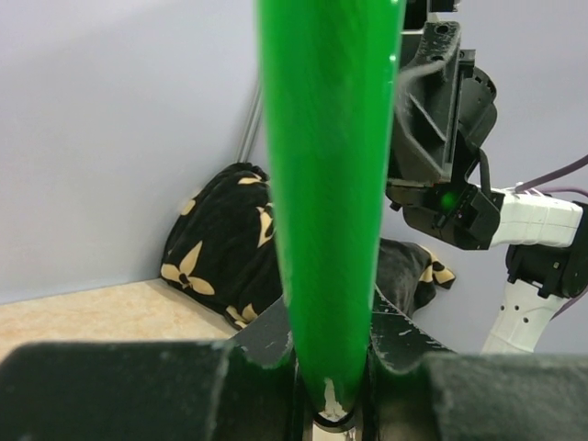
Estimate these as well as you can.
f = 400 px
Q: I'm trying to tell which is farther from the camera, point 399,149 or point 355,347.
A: Point 399,149, I'd say.
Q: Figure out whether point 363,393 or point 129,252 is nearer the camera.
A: Point 363,393 is closer.
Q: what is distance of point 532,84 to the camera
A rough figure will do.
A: I'd say 763mm.
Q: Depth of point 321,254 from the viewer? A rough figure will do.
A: Close to 67mm.
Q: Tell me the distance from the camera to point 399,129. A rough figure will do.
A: It's roughly 186mm from the lens.
